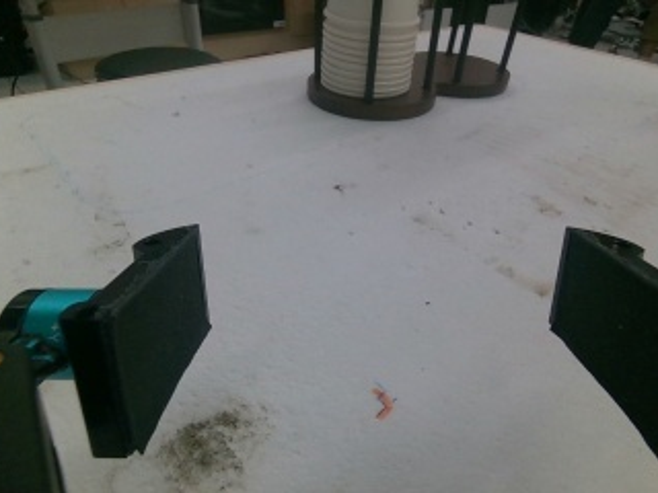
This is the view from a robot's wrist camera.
Work out how far the small orange scrap @ (381, 403) is from the camera's viewpoint. Round it. Don't use digits.
Answer:
Six inches.
Can you estimate how far the spot at (352, 95) is from the small orange scrap @ (381, 403)? Round it. Don't use digits.
Answer:
Ten inches.
How much distance separates the camera from the spot at (636, 85)? Round it. Don't use digits.
Answer:
Eighteen inches.
